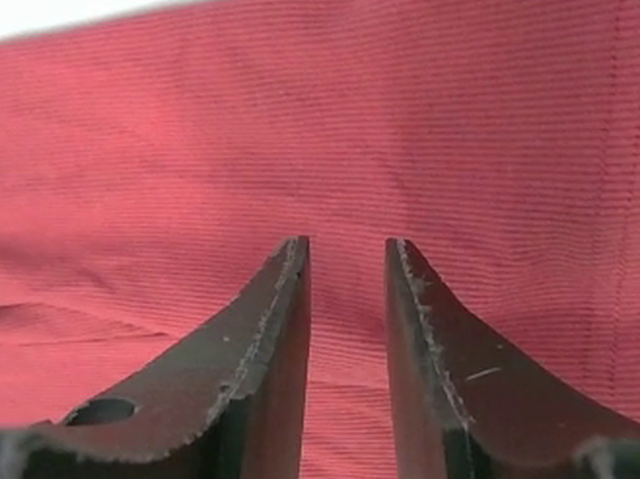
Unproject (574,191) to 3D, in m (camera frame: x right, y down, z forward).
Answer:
(0.061, -0.012, 0.171)

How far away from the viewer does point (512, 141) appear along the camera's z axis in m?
0.18

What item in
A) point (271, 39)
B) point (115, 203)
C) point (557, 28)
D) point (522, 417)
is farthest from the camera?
point (115, 203)

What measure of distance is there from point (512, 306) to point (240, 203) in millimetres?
91

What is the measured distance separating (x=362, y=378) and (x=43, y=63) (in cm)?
15.0

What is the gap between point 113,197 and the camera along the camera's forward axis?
25.0 centimetres

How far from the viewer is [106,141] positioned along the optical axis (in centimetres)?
24.5

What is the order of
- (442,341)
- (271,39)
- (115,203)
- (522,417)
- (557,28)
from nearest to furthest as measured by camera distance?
(522,417)
(442,341)
(557,28)
(271,39)
(115,203)

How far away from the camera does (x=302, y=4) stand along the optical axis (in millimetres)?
196

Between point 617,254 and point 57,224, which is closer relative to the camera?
point 617,254

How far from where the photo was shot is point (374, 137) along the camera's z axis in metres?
0.20

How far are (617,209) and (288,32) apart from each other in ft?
0.32

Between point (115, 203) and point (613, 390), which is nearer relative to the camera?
point (613, 390)

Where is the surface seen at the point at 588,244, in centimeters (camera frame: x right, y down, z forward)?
(6.6, 0.1, 17.5)

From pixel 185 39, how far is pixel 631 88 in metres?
0.12

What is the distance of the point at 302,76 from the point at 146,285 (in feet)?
0.31

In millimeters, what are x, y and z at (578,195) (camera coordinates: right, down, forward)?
(62, -11, 171)

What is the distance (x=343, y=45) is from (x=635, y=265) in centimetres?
9.3

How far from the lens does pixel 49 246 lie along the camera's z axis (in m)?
0.27

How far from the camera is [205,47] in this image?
0.690ft

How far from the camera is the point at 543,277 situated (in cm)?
18.3

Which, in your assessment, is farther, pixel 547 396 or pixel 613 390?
pixel 613 390

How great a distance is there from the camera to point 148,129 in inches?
9.22
